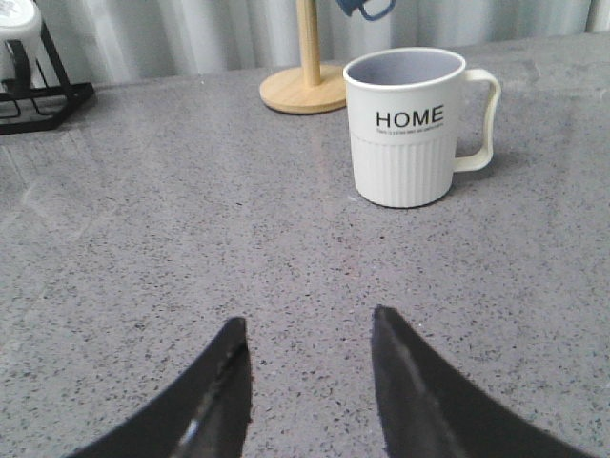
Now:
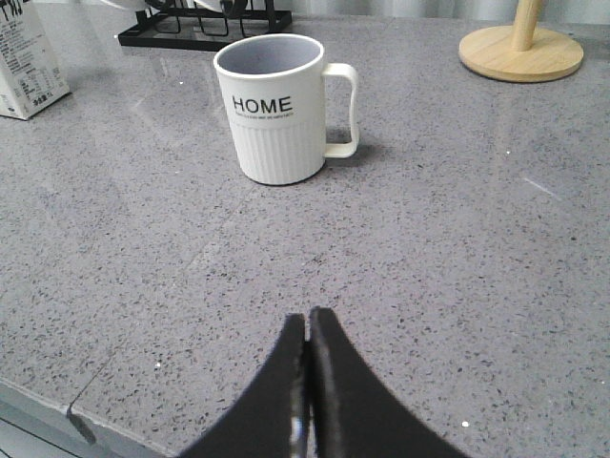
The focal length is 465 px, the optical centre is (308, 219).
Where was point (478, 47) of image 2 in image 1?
[277, 89]
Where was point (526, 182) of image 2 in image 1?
[336, 197]
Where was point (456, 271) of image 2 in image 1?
[284, 295]
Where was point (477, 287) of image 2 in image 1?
[305, 305]
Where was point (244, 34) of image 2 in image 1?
[40, 113]
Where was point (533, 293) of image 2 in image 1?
[355, 296]
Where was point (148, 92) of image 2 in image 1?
out of view
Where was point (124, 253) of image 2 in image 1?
out of view
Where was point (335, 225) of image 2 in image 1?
[156, 283]
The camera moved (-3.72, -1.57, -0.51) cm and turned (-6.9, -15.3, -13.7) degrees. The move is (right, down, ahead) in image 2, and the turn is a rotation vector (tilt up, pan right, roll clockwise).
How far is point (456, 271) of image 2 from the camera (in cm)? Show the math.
In image 1: (284, 295)
Lens distortion: small
With the camera's turn undone = (284, 295) rotated by (6.9, 15.3, 13.7) degrees = (397, 246)
Shift in x = 397 - 456 = -59 px
Pixels from centre = 397 - 308 = 89 px
Depth = (focal length * move right - pixels from centre * move ahead) / shift = (465 * (-3.72) - 89 * (-0.51)) / (-59) = (-1729.8 - (-45.39)) / (-59) = -1684.41 / (-59) = 28.5 cm
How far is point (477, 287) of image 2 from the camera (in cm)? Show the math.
In image 1: (305, 305)
Lens distortion: small
With the camera's turn undone = (305, 305) rotated by (6.9, 15.3, 13.7) degrees = (416, 262)
Shift in x = 416 - 477 = -61 px
Pixels from centre = 416 - 308 = 108 px
Depth = (focal length * move right - pixels from centre * move ahead) / shift = (465 * (-3.72) - 108 * (-0.51)) / (-61) = (-1729.8 - (-55.08)) / (-61) = -1674.72 / (-61) = 27.5 cm
